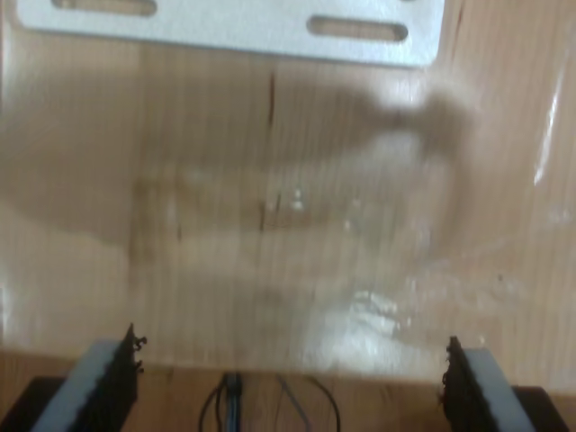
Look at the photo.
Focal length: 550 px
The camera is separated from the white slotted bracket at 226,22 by 15.5cm.
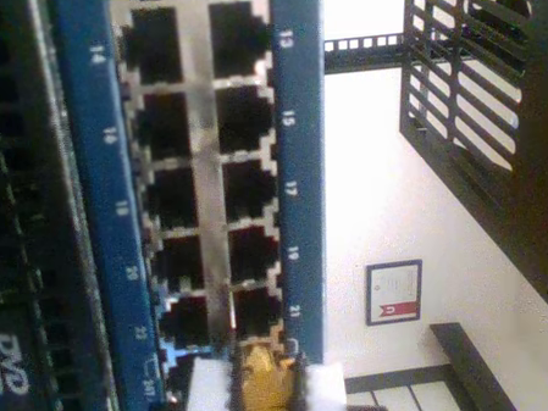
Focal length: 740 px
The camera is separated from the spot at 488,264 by 461.2cm.
